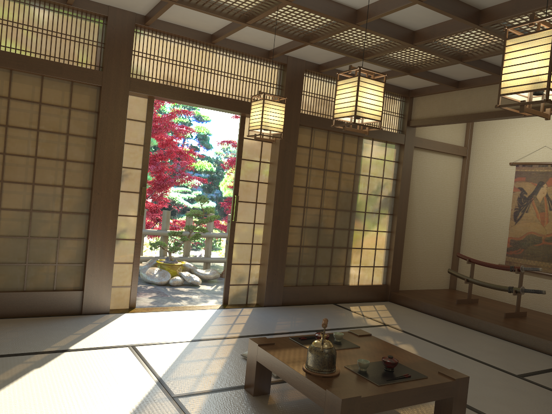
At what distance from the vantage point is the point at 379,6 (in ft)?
13.0

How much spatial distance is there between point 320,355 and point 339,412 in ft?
1.21

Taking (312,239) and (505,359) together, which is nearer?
(505,359)

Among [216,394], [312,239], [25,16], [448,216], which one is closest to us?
[216,394]

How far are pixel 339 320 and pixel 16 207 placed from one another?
349 centimetres

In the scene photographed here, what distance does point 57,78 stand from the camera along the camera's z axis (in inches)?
175

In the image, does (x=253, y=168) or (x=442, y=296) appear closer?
(x=253, y=168)

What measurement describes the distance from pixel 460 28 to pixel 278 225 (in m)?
2.85

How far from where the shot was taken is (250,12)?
4380 mm

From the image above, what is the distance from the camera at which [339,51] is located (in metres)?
5.03

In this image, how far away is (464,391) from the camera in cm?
290

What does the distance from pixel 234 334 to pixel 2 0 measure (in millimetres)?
3636

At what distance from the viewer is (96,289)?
470 cm

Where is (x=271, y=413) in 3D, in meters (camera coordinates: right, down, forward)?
(-0.03, 1.27, 2.93)

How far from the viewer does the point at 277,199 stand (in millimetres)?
5706

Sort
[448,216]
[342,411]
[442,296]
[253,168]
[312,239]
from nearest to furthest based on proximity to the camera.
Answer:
[342,411], [253,168], [312,239], [442,296], [448,216]

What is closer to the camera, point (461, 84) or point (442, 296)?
point (461, 84)

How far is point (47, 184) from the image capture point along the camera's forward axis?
4495 millimetres

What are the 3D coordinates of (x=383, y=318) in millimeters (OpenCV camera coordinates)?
(1269, 1326, 5667)

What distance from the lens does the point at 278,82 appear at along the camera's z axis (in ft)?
18.7

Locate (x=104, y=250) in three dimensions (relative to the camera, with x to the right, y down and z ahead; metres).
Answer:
(-1.69, 0.43, 4.72)

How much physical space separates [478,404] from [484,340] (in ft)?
6.32

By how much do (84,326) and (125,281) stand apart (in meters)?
0.82
